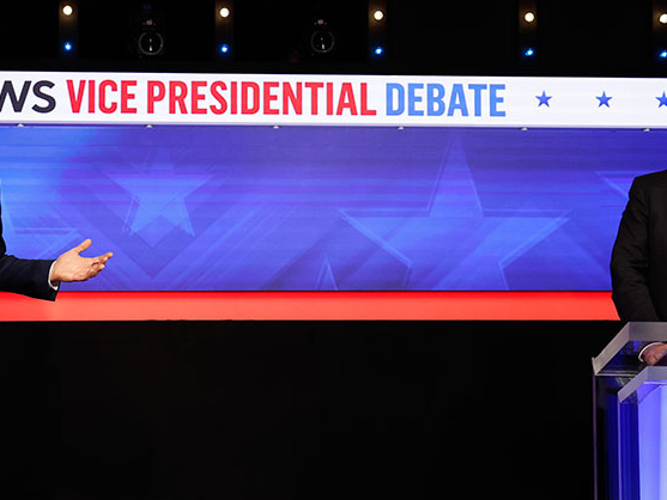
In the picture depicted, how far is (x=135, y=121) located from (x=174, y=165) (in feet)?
0.89

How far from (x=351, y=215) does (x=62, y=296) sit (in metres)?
1.18

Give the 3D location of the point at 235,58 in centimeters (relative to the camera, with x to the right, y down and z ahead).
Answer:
(-39, -77, 509)

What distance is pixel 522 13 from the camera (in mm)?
5152

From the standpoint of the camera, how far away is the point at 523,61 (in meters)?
5.15

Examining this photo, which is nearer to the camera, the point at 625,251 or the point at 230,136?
the point at 625,251

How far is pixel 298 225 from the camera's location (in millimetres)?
5087

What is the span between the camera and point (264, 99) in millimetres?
4894

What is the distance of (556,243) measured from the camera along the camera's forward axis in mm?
5189

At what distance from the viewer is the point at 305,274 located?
5088mm

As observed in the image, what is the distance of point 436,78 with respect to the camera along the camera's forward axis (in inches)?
196

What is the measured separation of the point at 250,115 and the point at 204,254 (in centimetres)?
59

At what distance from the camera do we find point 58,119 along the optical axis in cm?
478

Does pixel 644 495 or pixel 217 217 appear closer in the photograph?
pixel 644 495

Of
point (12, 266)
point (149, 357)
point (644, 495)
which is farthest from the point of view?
point (149, 357)

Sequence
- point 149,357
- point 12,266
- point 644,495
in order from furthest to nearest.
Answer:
point 149,357 > point 12,266 > point 644,495

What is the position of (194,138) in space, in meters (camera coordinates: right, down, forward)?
(-0.55, -0.44, 5.01)

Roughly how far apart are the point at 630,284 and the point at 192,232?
2292 millimetres

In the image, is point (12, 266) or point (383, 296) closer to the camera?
point (12, 266)

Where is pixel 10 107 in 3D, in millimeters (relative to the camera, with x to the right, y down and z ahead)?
(-1213, -537, 4747)

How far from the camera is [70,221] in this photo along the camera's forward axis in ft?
16.3

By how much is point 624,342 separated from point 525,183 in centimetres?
293

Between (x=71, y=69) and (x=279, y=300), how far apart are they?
121cm
